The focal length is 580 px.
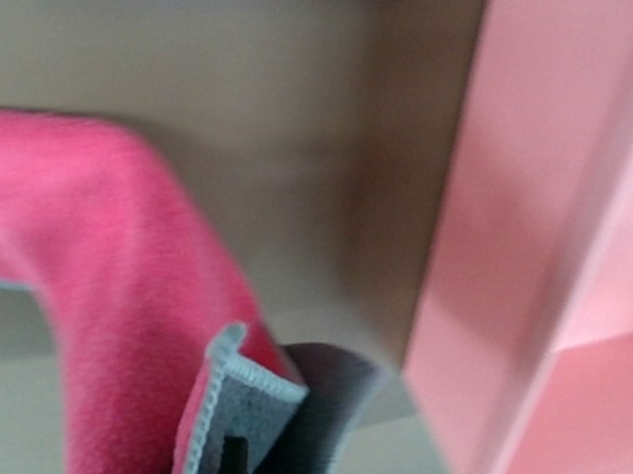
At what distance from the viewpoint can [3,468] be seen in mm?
300

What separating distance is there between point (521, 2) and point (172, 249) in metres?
0.16

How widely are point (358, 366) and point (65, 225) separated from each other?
124mm

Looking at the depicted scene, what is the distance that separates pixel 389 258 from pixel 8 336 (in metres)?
0.20

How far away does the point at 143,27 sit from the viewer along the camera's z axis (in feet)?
0.68

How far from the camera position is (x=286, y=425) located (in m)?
0.17

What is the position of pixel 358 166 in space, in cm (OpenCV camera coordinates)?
(1.9, -3.3, 27.5)

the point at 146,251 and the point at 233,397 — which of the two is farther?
the point at 146,251

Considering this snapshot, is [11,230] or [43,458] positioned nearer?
[11,230]

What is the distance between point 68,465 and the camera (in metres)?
0.15

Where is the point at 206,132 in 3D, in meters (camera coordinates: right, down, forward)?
(-0.046, -0.044, 0.239)

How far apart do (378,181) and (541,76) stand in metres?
0.09

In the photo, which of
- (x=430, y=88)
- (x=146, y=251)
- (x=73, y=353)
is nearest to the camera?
(x=73, y=353)

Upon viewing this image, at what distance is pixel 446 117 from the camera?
27.8cm

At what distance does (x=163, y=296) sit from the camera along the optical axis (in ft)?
0.61

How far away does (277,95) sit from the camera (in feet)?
0.79

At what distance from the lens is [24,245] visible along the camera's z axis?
0.22 meters

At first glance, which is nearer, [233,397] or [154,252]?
[233,397]

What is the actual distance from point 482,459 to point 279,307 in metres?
0.13

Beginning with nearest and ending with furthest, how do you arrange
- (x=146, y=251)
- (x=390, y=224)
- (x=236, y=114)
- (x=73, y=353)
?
(x=73, y=353), (x=146, y=251), (x=236, y=114), (x=390, y=224)

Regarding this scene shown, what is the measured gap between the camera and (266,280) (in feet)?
0.96

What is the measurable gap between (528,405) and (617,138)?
0.12m

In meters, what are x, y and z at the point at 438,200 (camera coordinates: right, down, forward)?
(0.062, -0.018, 0.304)
